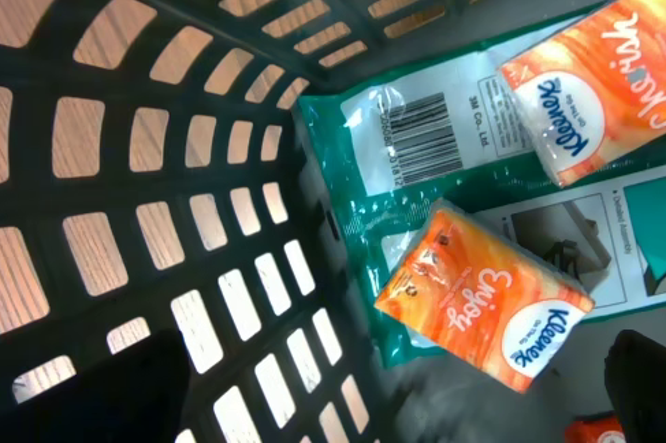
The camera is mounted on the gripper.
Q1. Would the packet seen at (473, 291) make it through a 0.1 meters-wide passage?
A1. yes

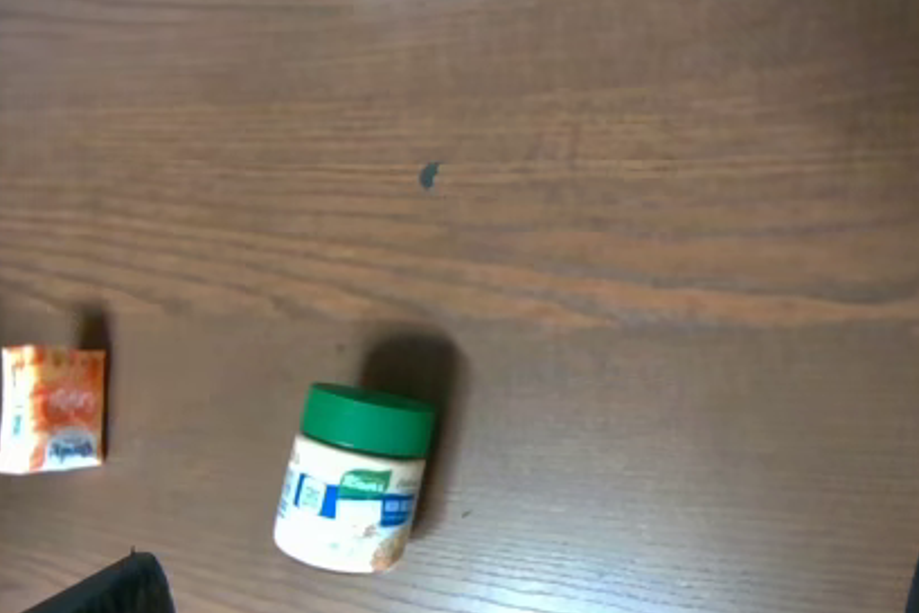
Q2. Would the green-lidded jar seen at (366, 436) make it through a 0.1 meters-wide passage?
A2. yes

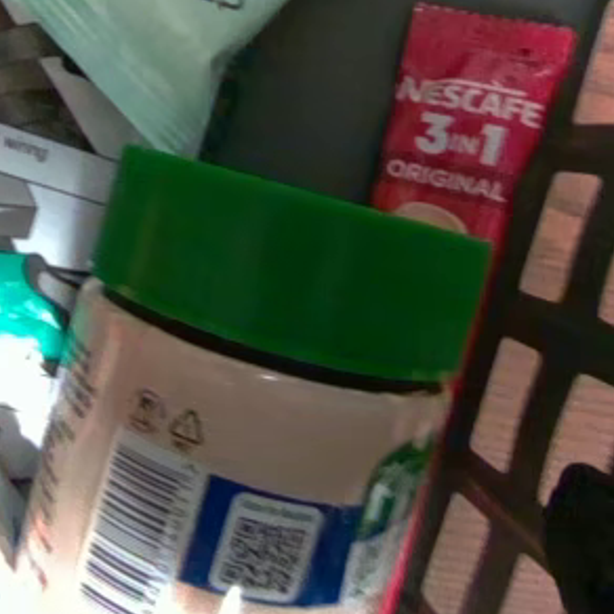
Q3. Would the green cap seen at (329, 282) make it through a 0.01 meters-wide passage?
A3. no

